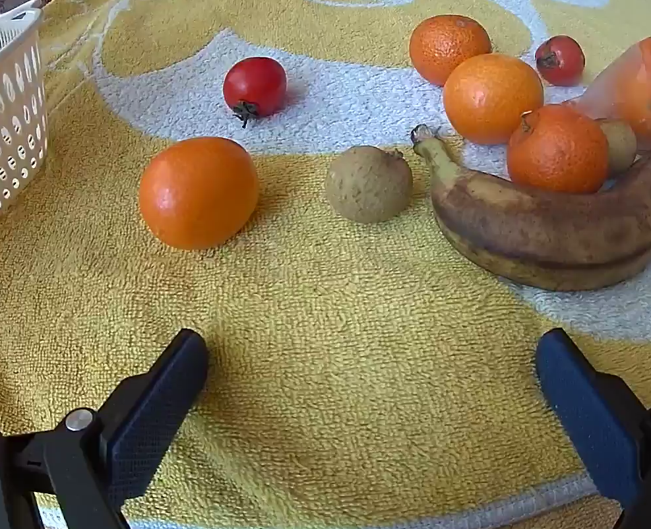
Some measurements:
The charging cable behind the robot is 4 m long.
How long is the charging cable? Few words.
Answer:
4 m
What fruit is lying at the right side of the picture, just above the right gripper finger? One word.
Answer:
Banana
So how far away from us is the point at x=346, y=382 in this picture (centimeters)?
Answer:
Approx. 10.9 centimetres.
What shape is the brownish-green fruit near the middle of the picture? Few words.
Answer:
Round, roughly a ball
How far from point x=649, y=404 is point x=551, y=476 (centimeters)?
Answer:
Approx. 3.9 centimetres.
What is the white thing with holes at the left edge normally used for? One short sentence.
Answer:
It's a basket for holding or carrying things.
